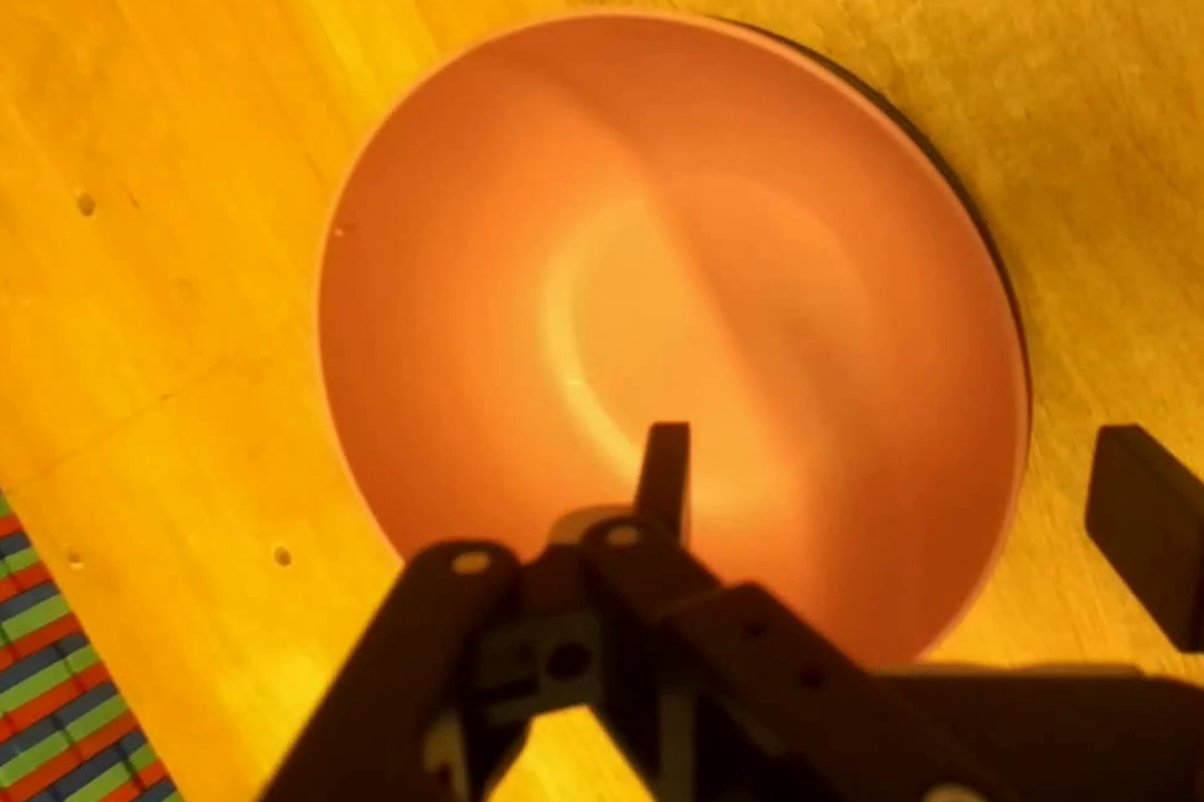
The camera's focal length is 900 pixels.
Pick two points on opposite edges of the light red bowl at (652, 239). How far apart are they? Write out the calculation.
Real size ≈ 16.8 cm
Edge pixels: (330, 234), (1026, 396)
Size in the image = √((1026 - 330)² + (396 - 234)²) = 715 px
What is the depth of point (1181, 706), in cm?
9.1
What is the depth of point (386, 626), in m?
0.100
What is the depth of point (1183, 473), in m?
0.139
